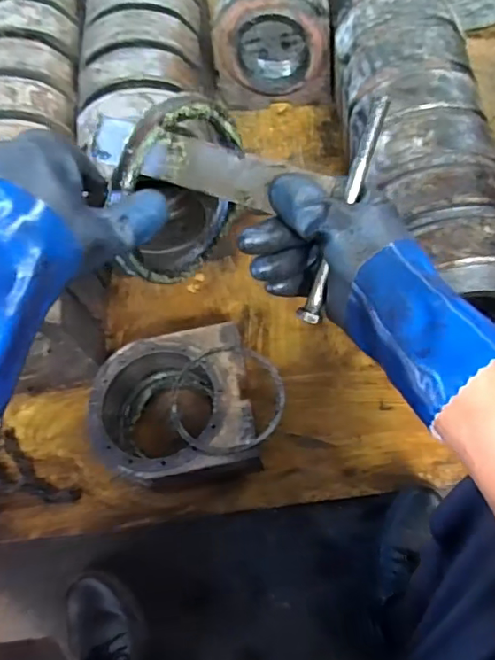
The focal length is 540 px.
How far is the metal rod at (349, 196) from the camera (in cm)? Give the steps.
Edges: (381, 97), (306, 323)
Actual size ≈ 16.2 cm
Size in pixels = √((381 - 306)² + (323 - 97)²) = 238 px
Depth = focal length × actual size / size in pixels = 540 × 16.2 / 238 = 36.8 cm
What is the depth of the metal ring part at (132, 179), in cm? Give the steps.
Edges: (185, 94), (162, 283)
Actual size ≈ 16.5 cm
Size in pixels = √((185 - 162)² + (283 - 94)²) = 190 px
Depth = focal length × actual size / size in pixels = 540 × 16.5 / 190 = 46.9 cm
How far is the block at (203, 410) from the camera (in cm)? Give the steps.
Edges: (87, 429), (250, 399)
Actual size ≈ 26.1 cm
Size in pixels = √((250 - 87)² + (429 - 399)²) = 166 px
Depth = focal length × actual size / size in pixels = 540 × 26.1 / 166 = 84.9 cm
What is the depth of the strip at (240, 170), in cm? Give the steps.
Edges: (153, 145), (332, 194)
Actual size ≈ 13.7 cm
Size in pixels = √((332 - 153)² + (194 - 145)²) = 186 px
Depth = focal length × actual size / size in pixels = 540 × 13.7 / 186 = 39.8 cm
